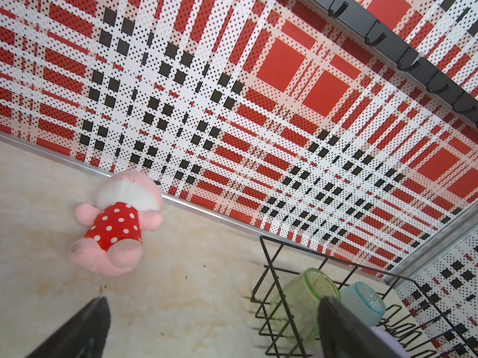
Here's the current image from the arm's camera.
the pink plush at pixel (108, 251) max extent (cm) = 16.3
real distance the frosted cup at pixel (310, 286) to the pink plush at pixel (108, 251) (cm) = 29.8
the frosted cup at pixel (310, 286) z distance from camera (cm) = 35.6
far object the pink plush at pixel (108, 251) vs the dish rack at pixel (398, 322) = dish rack
